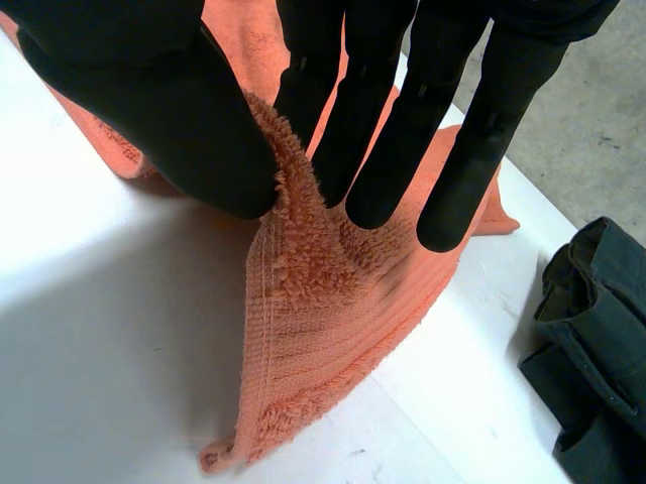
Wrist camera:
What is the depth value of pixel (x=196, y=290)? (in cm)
16.1 centimetres.
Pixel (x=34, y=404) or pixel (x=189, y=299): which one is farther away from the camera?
Pixel (x=189, y=299).
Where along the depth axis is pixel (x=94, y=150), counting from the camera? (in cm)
17.6 centimetres.
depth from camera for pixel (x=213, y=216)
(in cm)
18.7 centimetres.
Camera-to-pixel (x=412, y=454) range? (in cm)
17.4 centimetres.
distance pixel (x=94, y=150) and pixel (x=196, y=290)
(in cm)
8.0 centimetres.
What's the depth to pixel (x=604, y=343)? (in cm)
21.1 centimetres.
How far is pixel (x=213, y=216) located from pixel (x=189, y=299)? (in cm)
4.6 centimetres.
